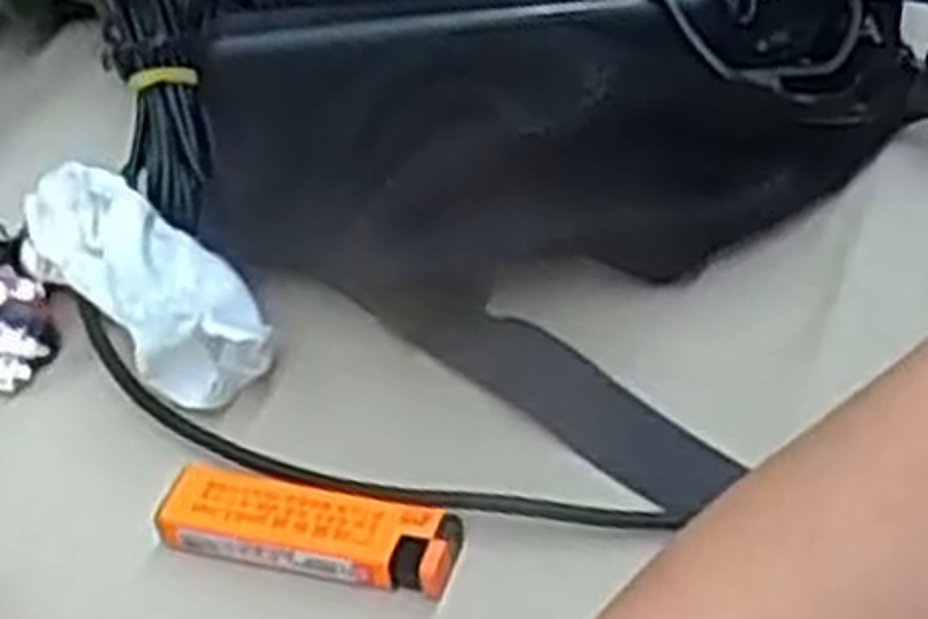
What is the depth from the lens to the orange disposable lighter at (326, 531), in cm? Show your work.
Opposite edges: (161, 500), (459, 557)
Physical size across the line of sight ~ 8.2 cm
Apparent size = sqrt((459 - 161)**2 + (557 - 500)**2) = 303 px
Focal length ~ 1520 px
Depth = focal length * physical size / apparent size = 1520 * 8.2 / 303 = 41.1 cm
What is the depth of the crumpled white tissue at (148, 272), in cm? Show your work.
Opposite edges: (44, 174), (248, 389)
Physical size across the line of sight ~ 9.1 cm
Apparent size = sqrt((248 - 44)**2 + (389 - 174)**2) = 296 px
Depth = focal length * physical size / apparent size = 1520 * 9.1 / 296 = 46.7 cm
